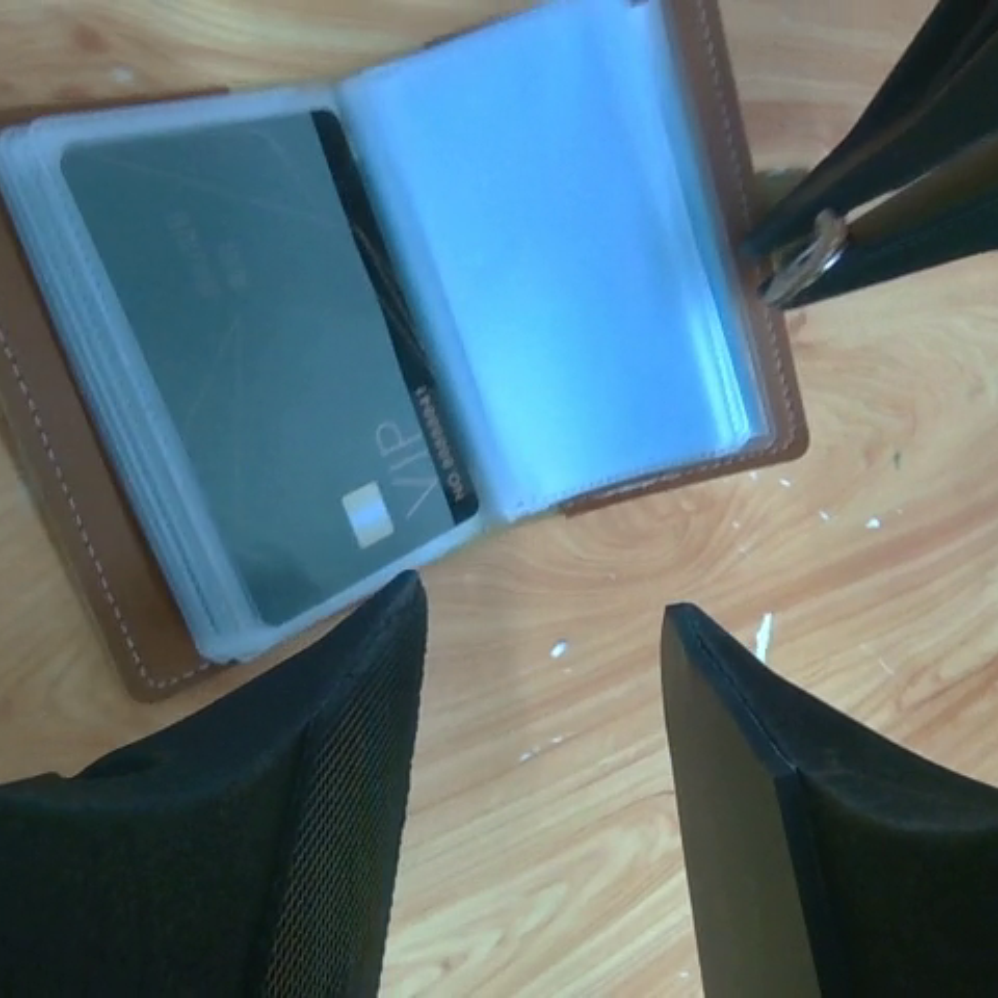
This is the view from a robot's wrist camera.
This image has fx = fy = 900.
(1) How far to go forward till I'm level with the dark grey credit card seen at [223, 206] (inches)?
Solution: 2.2
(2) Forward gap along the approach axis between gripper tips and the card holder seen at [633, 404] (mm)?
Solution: 44
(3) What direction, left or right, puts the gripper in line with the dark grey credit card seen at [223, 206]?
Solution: left
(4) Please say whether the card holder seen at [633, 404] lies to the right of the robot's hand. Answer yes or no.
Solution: Yes.
